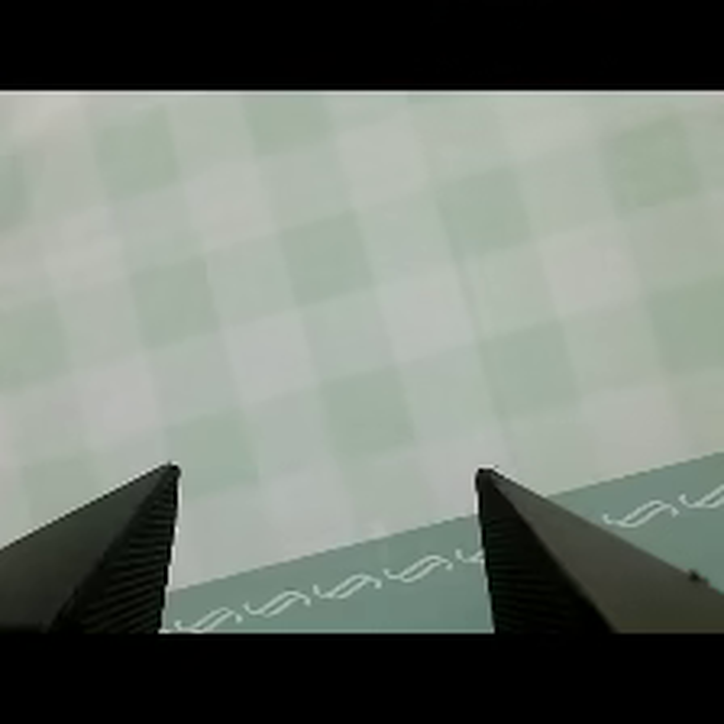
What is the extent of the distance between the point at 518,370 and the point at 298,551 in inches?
5.24

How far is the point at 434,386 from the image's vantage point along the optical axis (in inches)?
14.27

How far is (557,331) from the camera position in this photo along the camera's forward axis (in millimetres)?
357

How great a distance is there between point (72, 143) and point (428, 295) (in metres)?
0.192

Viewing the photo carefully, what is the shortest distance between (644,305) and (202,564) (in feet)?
0.785

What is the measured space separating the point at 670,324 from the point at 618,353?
26 mm

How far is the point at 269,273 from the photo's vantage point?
0.372 metres

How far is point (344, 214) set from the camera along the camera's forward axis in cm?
37.0

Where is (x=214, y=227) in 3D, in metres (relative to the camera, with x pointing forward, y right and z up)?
(0.376, -0.059, 0.071)

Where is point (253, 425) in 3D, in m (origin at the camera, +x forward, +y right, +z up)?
(0.371, -0.040, -0.024)

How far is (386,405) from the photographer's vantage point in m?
0.365

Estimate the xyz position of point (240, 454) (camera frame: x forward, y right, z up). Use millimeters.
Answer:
(371, -46, -38)

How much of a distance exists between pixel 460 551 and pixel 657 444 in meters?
0.101

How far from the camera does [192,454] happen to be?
14.71 inches

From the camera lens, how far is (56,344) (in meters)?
0.383

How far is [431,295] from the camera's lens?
1.194ft

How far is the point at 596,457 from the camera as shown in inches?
13.91

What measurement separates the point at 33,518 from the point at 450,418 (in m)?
0.209
